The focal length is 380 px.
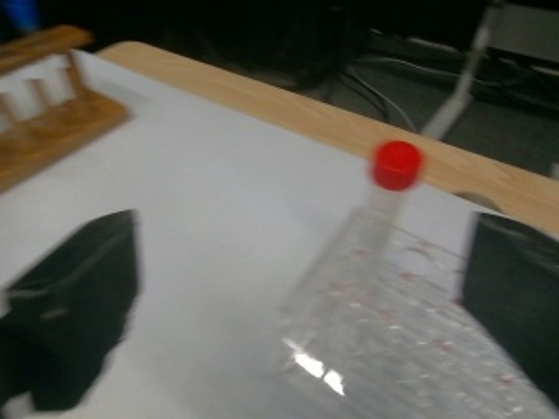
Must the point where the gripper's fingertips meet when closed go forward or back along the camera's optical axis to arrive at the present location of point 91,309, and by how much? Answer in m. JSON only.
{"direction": "back", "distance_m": 0.048}

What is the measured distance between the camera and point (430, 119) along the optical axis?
4.974ft

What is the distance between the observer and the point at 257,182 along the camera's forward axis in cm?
33.2

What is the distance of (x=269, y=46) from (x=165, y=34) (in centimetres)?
41.9

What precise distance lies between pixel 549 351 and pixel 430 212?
0.838ft

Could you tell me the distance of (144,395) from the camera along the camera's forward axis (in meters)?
0.209

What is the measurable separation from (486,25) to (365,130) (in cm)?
124.7

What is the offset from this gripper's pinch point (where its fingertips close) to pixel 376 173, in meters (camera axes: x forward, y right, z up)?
(0.045, 0.036, 0.021)

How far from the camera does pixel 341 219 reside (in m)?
0.305

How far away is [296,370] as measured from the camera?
0.219m

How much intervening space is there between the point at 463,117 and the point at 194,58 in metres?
1.098

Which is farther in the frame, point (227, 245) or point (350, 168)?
point (350, 168)

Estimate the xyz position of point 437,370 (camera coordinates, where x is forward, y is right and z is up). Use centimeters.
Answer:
(15.4, 6.3, -6.4)

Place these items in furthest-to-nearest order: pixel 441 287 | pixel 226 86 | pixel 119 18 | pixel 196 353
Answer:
pixel 119 18 > pixel 226 86 > pixel 196 353 > pixel 441 287

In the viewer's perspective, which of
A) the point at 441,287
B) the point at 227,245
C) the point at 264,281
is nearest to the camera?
the point at 441,287

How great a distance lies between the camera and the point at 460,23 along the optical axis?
5.992 ft

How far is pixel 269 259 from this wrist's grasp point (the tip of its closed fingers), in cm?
16.6

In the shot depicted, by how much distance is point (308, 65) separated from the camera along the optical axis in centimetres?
156.5

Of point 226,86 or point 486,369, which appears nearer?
point 486,369

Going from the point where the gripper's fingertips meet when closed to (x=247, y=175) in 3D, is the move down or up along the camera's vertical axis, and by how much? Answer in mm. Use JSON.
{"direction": "up", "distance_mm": 37}

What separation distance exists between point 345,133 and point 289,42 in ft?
3.895

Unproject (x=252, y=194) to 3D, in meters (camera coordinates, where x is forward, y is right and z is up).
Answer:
(0.322, -0.023, 0.013)

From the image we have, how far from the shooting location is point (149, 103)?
0.422m

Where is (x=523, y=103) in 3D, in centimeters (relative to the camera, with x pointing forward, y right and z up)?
(158.8, 99.3, 43.2)

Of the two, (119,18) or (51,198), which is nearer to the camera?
(51,198)

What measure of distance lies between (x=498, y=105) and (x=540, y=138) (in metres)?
0.238

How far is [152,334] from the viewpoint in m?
0.234
